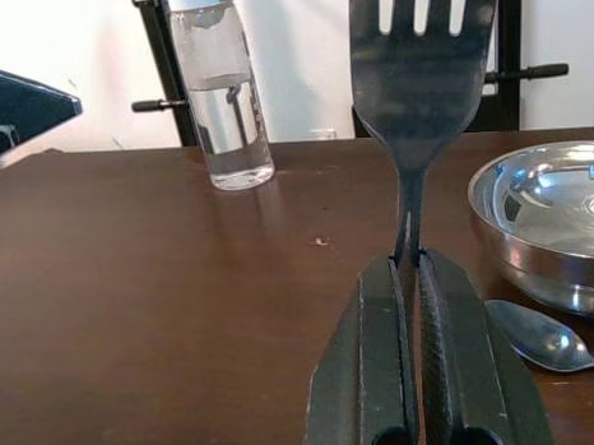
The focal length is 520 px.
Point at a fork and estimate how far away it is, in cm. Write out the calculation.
Location: (416, 82)
Edge pixels: (352, 85), (481, 92)
Apparent size = sqrt((481 - 352)^2 + (92 - 85)^2) = 129 px
Real size ≈ 2.9 cm
Depth = focal length * real size / apparent size = 520 * 2.9 / 129 = 11.7 cm
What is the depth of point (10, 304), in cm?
42.0
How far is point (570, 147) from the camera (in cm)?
36.1
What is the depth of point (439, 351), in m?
0.077
